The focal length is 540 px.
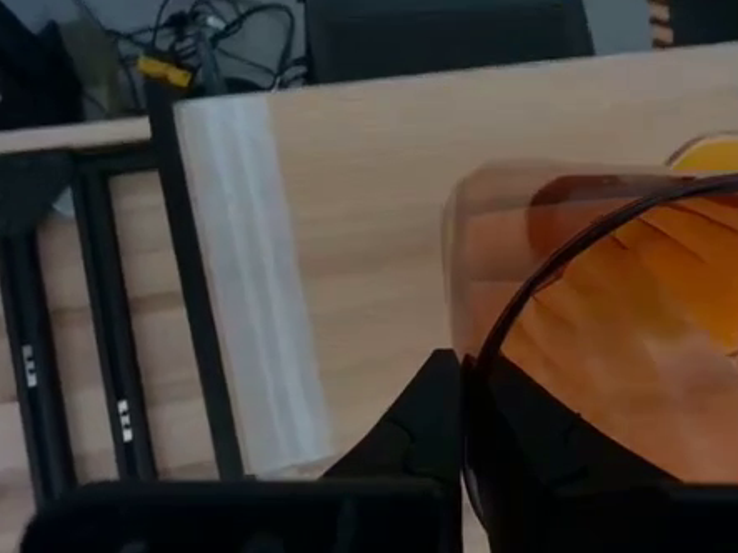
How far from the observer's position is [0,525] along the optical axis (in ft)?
1.315

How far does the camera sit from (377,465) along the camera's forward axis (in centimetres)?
6.2

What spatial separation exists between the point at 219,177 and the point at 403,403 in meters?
0.239

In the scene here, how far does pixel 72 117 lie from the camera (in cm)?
104.7

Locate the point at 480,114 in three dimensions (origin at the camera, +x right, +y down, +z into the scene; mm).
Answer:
(65, -93, 307)

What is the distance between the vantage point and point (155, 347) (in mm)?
424

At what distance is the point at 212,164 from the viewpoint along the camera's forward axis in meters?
0.291

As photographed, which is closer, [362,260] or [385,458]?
[385,458]

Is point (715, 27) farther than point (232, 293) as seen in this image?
Yes

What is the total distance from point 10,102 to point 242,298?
79.4 centimetres

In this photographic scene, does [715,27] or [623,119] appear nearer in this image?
[623,119]

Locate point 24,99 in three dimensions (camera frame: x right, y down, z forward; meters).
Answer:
(-0.540, -0.279, 0.903)

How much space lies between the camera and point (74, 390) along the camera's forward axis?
0.417 meters

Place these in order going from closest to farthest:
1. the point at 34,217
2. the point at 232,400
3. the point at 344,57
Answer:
the point at 232,400 → the point at 34,217 → the point at 344,57

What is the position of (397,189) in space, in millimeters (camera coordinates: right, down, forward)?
(16, -48, 301)

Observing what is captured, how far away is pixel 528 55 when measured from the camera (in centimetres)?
85.5

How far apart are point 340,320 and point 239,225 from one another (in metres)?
0.073

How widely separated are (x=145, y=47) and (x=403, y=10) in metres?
0.717

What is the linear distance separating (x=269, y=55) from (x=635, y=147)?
1160 millimetres

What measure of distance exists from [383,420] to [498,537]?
27 millimetres

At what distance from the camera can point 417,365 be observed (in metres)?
0.296

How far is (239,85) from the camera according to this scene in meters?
1.300

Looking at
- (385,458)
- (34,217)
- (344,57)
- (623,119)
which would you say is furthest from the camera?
(344,57)
